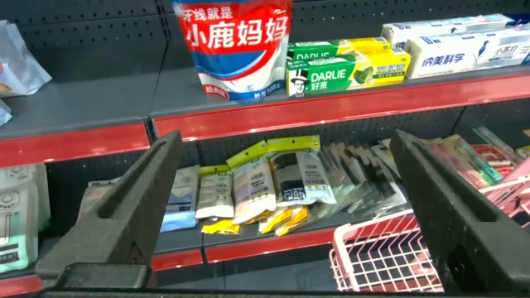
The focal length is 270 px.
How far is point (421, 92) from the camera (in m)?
0.432
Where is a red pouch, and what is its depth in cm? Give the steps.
Location: (236, 50)
Opposite edges: (189, 50), (286, 50)
Span in the image = 286 - 189 = 97 px
Real span ≈ 13.4 cm
Distance = focal length · real span / span in the image = 270 · 13.4 / 97 = 37.3 cm
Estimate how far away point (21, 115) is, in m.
0.413
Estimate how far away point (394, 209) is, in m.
0.761
